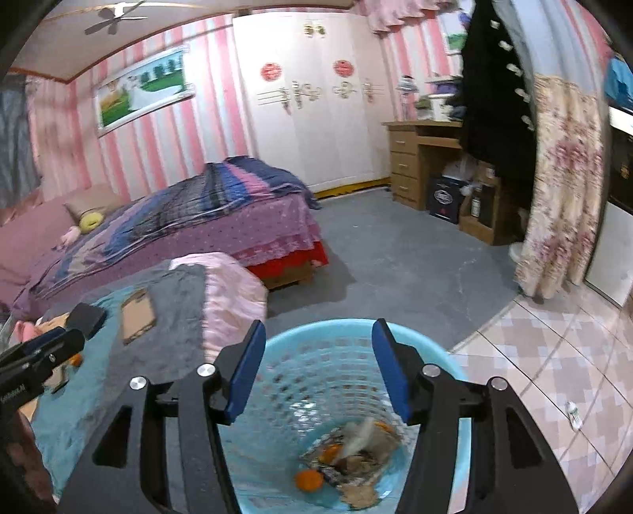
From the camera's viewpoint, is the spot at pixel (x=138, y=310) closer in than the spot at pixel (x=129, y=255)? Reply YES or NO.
YES
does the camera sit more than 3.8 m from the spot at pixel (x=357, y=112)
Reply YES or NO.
NO
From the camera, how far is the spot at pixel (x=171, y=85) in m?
1.86
